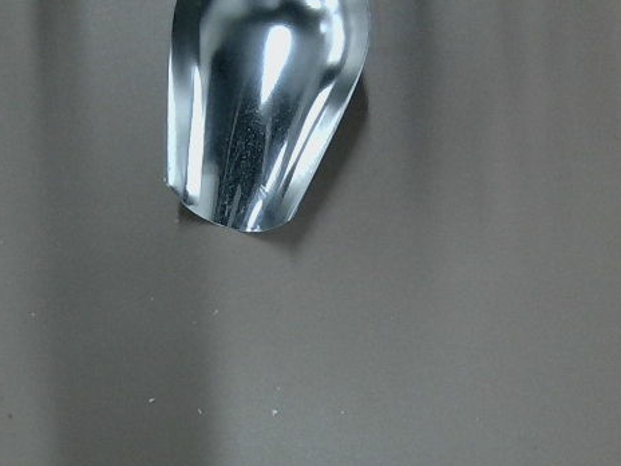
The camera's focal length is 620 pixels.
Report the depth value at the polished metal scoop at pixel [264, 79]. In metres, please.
It's roughly 0.312m from the lens.

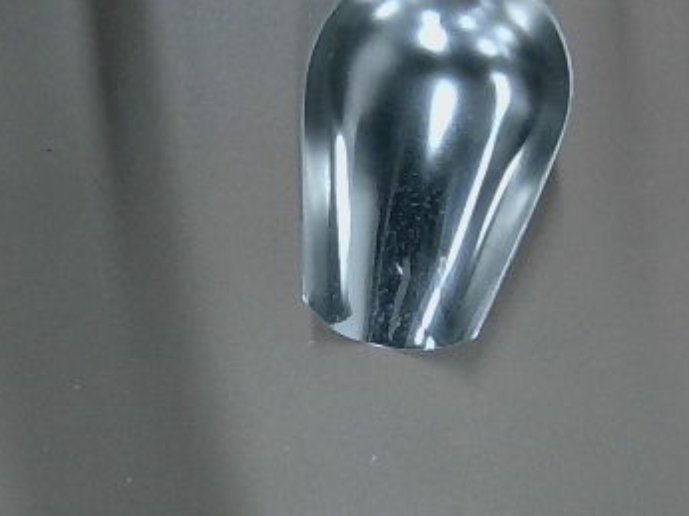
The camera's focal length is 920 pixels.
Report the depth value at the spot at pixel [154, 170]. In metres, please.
It's roughly 0.375m from the lens.

